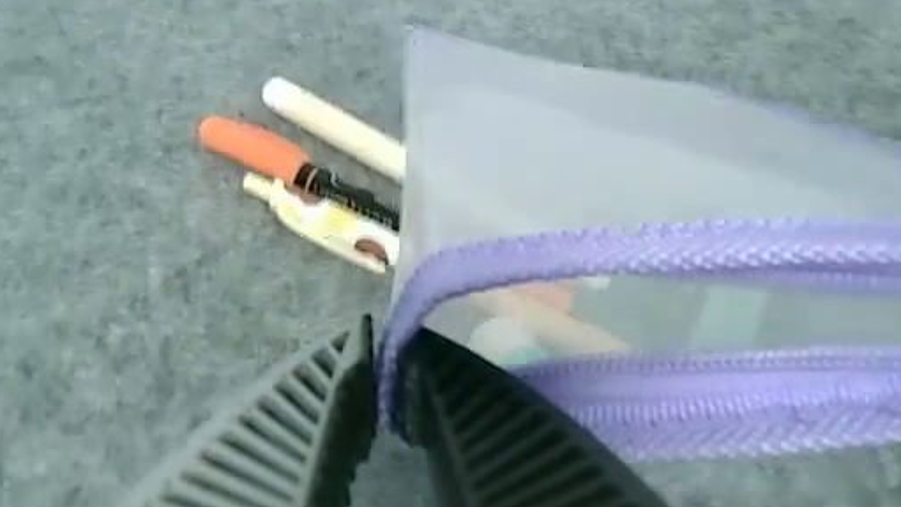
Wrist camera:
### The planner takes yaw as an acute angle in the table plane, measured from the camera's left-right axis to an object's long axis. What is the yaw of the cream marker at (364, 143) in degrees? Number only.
31

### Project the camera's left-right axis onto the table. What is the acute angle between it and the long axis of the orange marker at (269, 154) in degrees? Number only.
29

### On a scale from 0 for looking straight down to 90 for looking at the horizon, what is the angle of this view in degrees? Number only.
36

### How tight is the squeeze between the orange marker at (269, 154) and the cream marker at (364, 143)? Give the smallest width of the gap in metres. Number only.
0.012

